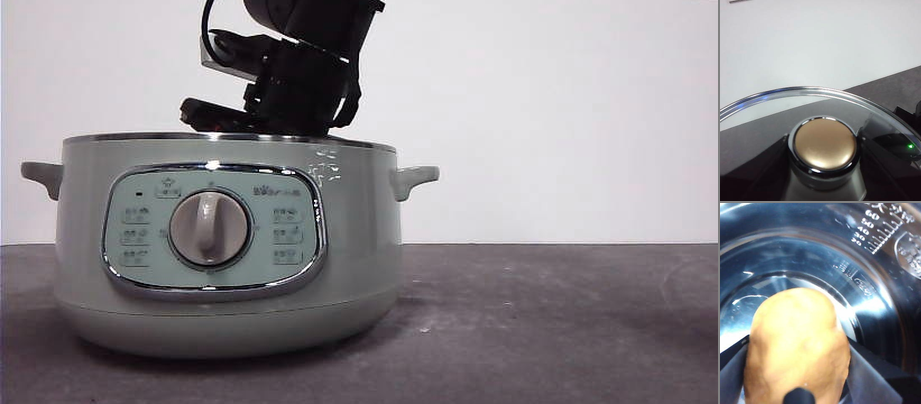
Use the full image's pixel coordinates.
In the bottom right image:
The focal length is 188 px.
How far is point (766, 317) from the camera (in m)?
0.097
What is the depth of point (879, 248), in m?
0.105
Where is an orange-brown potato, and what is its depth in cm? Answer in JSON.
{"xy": [795, 328], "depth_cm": 9.0}
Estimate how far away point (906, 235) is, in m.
0.089
